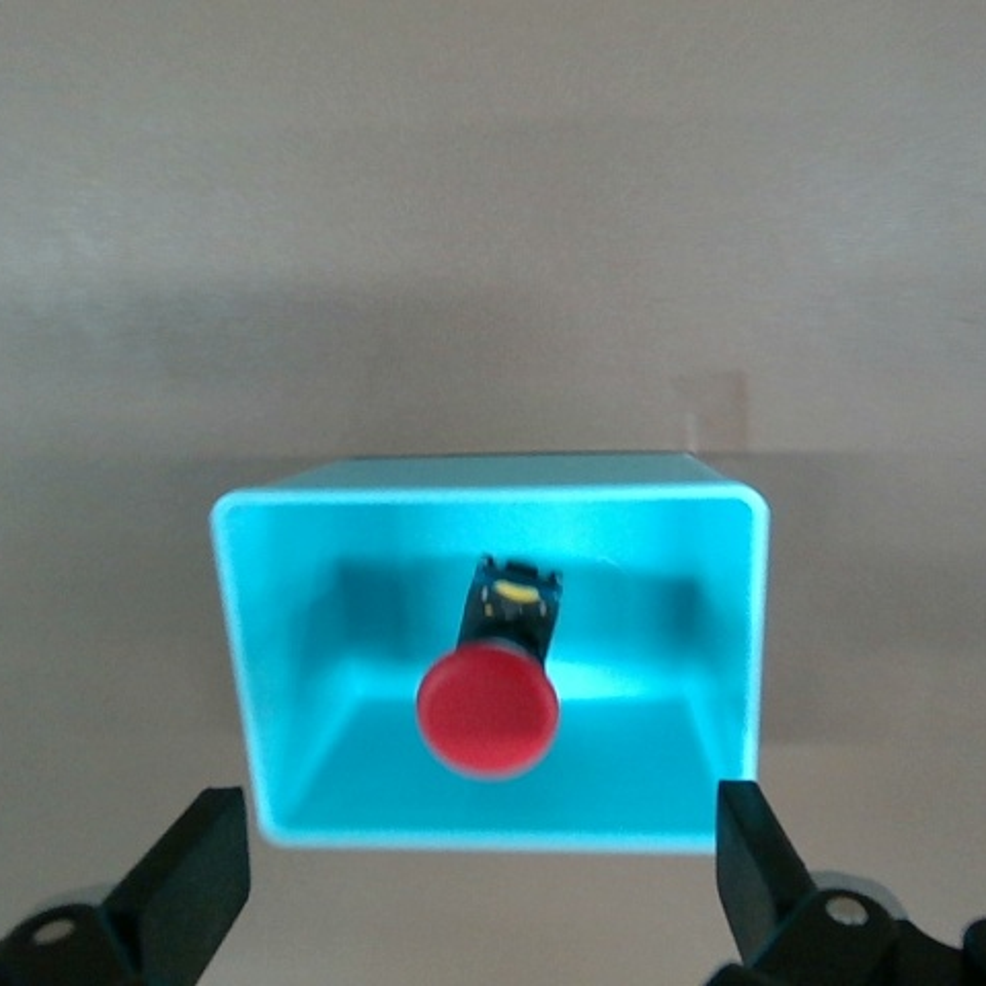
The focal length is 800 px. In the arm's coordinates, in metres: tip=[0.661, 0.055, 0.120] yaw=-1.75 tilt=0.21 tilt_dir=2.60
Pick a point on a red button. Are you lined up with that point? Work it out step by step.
Red button: pixel (487, 713)
Spot straight below the gripper: (509, 691)
Error right in the picture ≈ -0.006 m
Error up in the picture ≈ -0.006 m
Picture right, in the arm's axes = (cos(yaw), sin(yaw)) = (cos(-1.75), sin(-1.75)) = (-0.178, -0.984)
Picture up, in the arm's axes = (-sin(yaw), cos(yaw)) = (0.984, -0.178)
Move = error right × picture right + error up × picture up = -0.006 × (-0.178, -0.984) + (-0.006) × (0.984, -0.178) = (-0.005, 0.007) m
Goal = tip + move = (0.661, 0.055) + (-0.005, 0.007) = (0.656, 0.062) m
Length of the move = √((-0.005)² + 0.007²) = 0.009 m
Lined up (within 0.02 m)? 0.009 < 0.02, so yes
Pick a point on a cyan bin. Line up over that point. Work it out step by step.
Cyan bin: pixel (487, 496)
Spot straight below the gripper: (509, 691)
Error right in the picture ≈ -0.005 m
Error up in the picture ≈ 0.050 m
Picture right, in the arm's axes = (cos(yaw), sin(yaw)) = (cos(-1.75), sin(-1.75)) = (-0.178, -0.984)
Picture up, in the arm's axes = (-sin(yaw), cos(yaw)) = (0.984, -0.178)
Move = error right × picture right + error up × picture up = -0.005 × (-0.178, -0.984) + 0.050 × (0.984, -0.178) = (0.050, -0.004) m
Goal = tip + move = (0.661, 0.055) + (0.050, -0.004) = (0.711, 0.051) m
Length of the move = √(0.050² + (-0.004)²) = 0.050 m
Lined up before the move (within 0.02 m)? 0.050 ≥ 0.02, so no
